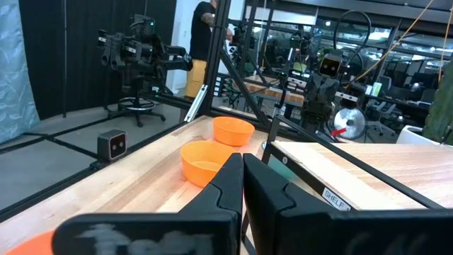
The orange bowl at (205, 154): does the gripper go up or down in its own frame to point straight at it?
down

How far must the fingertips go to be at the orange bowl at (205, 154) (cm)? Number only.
40.6

